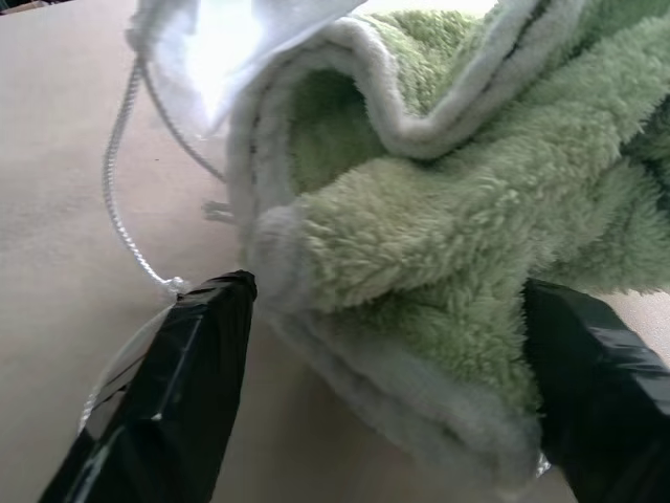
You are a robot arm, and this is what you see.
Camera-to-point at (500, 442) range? 69mm
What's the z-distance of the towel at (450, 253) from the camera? 73mm
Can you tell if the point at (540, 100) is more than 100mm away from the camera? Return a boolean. false
